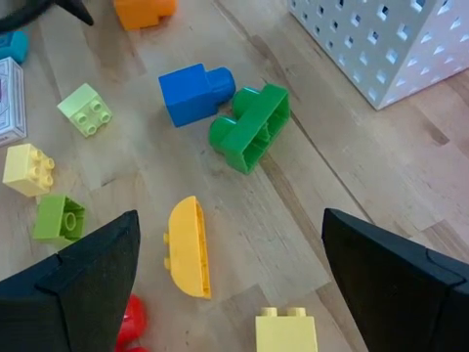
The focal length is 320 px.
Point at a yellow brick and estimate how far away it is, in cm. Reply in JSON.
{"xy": [28, 166], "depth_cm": 24.6}
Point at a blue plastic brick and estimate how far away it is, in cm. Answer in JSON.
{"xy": [197, 89], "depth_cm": 25.0}
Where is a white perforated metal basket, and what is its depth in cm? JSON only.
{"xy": [400, 43], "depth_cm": 19.8}
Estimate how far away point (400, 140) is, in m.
0.240
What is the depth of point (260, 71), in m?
0.287
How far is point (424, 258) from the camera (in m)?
0.070
